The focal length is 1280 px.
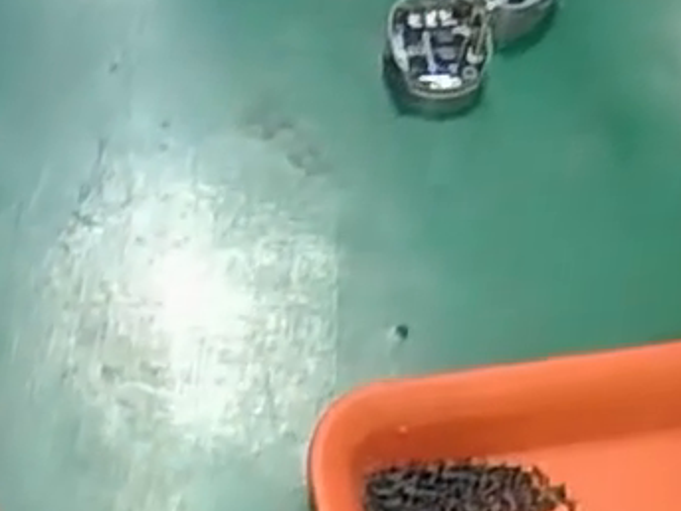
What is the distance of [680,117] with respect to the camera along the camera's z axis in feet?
1.059

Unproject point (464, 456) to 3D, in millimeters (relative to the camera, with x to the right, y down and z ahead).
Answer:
(26, 42, 277)

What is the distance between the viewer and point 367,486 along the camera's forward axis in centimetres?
27.2

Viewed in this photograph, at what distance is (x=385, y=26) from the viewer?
0.325 m

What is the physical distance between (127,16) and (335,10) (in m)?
0.054

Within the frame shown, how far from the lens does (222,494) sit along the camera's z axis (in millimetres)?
275

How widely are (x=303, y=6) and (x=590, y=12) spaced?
0.242 ft

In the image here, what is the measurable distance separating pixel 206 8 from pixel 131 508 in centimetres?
13.2

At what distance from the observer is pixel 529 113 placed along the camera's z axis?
12.86 inches

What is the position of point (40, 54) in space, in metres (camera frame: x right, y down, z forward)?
(-0.077, -0.052, 0.321)

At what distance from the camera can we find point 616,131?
0.323 meters

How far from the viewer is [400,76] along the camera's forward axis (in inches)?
12.54

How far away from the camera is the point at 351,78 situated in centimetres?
32.3

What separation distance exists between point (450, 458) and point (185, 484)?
5.7 cm

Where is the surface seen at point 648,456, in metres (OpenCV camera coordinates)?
(0.064, 0.042, 0.284)

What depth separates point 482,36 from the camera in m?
0.316

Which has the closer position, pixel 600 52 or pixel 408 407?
pixel 408 407

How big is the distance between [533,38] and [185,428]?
0.139 meters
